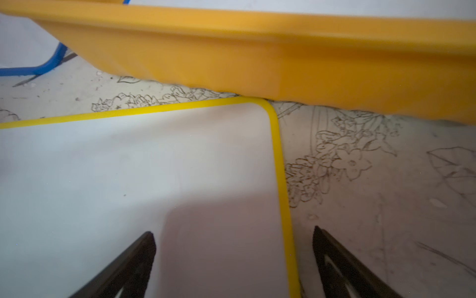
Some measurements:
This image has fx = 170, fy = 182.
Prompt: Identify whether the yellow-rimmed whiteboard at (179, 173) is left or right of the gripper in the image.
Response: left

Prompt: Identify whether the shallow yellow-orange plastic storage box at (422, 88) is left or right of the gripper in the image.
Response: right

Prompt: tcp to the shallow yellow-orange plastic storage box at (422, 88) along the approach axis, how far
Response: approx. 0.023 m

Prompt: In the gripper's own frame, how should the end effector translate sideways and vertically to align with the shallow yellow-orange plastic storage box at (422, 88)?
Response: right by 0.092 m, up by 0.075 m

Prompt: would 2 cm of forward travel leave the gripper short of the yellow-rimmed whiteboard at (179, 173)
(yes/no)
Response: yes

